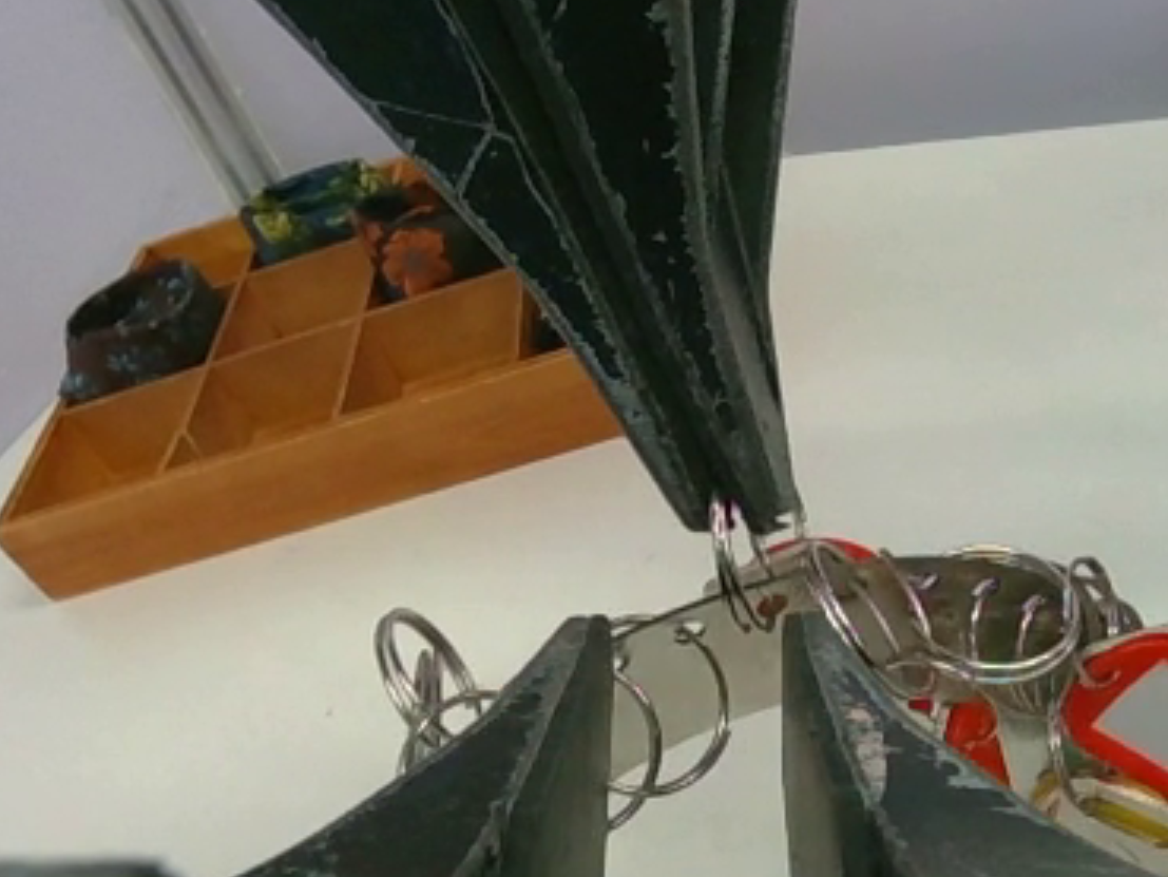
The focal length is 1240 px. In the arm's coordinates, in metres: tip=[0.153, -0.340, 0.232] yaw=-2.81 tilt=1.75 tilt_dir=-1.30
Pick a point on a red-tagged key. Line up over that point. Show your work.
Red-tagged key: pixel (1160, 710)
Going straight down, the gripper lands at: (692, 638)
Error right in the image ≈ 0.054 m
Error up in the image ≈ 0.007 m, ignoring height (the point only appears below the landing spot because of the viewpoint)
Image right, in the arm's axes = (cos(yaw), sin(yaw)) = (cos(-2.81), sin(-2.81)) = (-0.946, -0.326)
Image up, in the arm's axes = (-sin(yaw), cos(yaw)) = (0.326, -0.946)
Move = error right · image right + error up · image up = 0.054 · (-0.946, -0.326) + 0.007 · (0.326, -0.946) = (-0.049, -0.024) m
Target = tip + move = (0.153, -0.340) + (-0.049, -0.024) = (0.104, -0.364) m
Distance to move = √((-0.049)² + (-0.024)²) = 0.055 m
Lined up already (within 0.02 m)? 0.055 ≥ 0.02, so no
